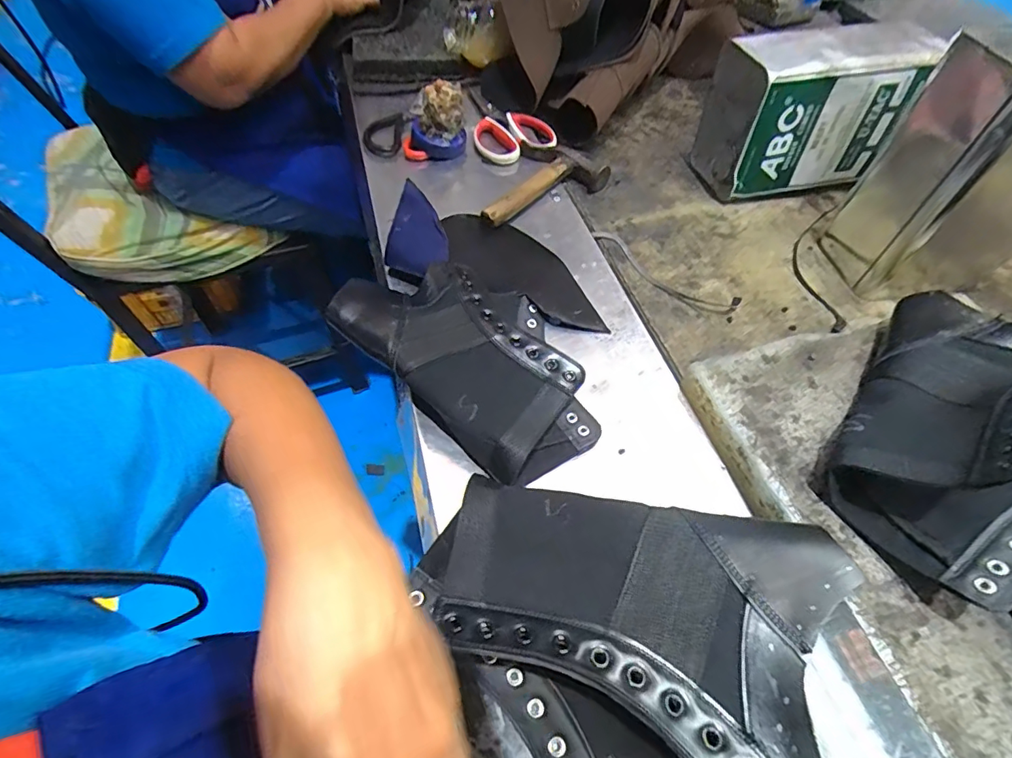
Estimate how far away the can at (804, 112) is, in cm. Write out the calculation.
Opposite edges: (691, 164), (947, 43)
Physical size ~ 34.2 cm
Size in the image = sqrt((947 - 691)**2 + (164 - 43)**2) = 283 px
Focal length ~ 510 px
Distance = focal length * physical size / size in the image = 510 * 34.2 / 283 = 61.6 cm
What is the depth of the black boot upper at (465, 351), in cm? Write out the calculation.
Opposite edges: (389, 237), (599, 439)
Physical size ~ 28.0 cm
Size in the image = sqrt((599 - 389)**2 + (439 - 237)**2) = 291 px
Distance = focal length * physical size / size in the image = 510 * 28.0 / 291 = 49.1 cm
